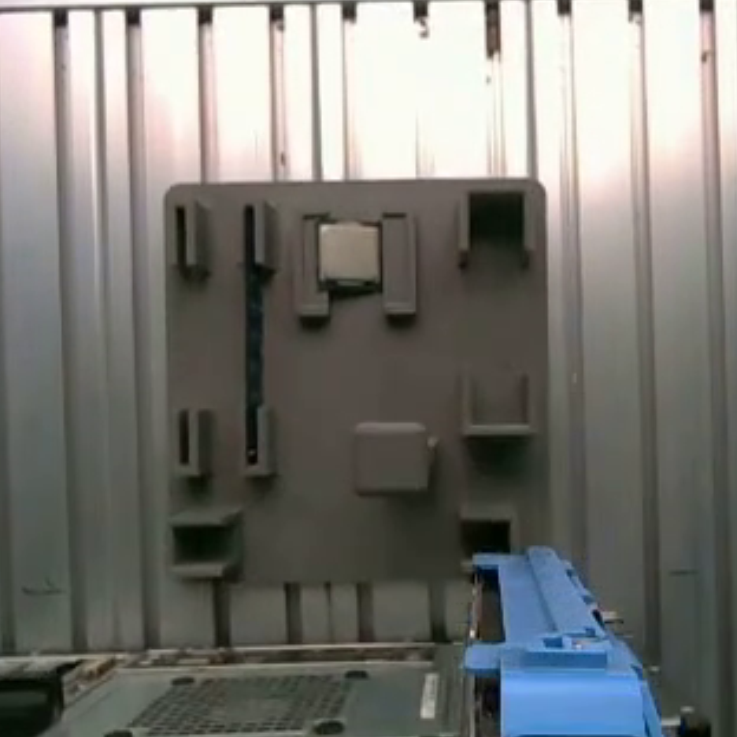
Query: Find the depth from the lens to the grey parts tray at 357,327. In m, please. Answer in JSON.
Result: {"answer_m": 0.51}
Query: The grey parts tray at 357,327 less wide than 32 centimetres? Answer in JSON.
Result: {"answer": true}
